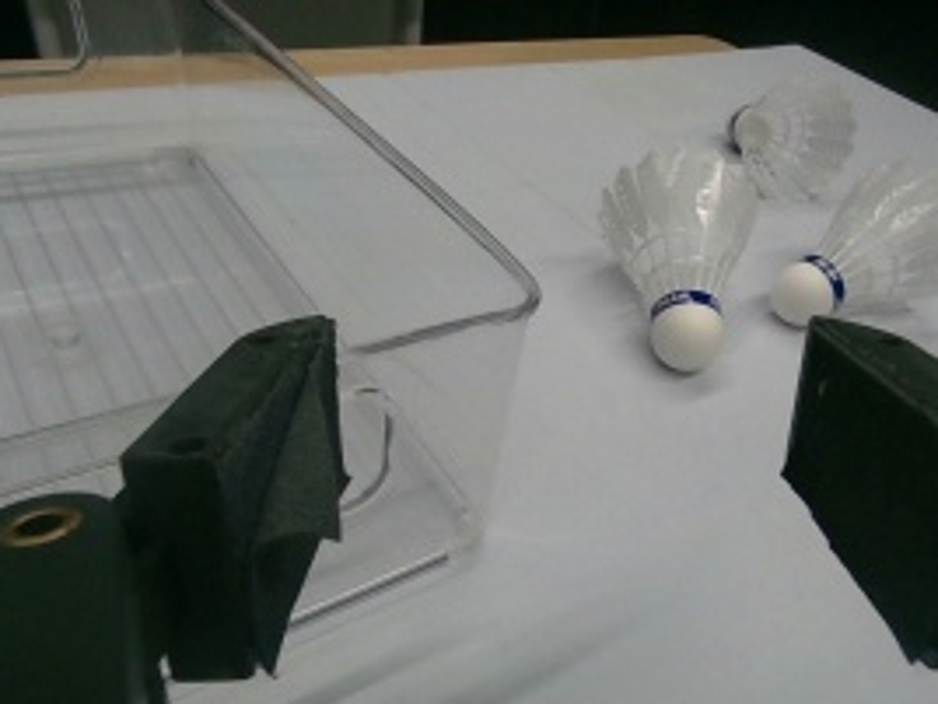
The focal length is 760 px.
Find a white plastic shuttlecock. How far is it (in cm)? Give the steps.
Location: (677, 211)
Edge pixels: (606, 236), (728, 269)
Span in the image = sqrt((728 - 606)^2 + (269 - 236)^2) = 126 px
Real span: about 5.0 cm
Depth = focal length * real span / span in the image = 760 * 5.0 / 126 = 30.2 cm
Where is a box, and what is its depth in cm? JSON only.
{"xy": [75, 208], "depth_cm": 28.9}
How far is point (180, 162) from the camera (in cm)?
33.1
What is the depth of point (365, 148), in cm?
20.2
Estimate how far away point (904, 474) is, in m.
0.087
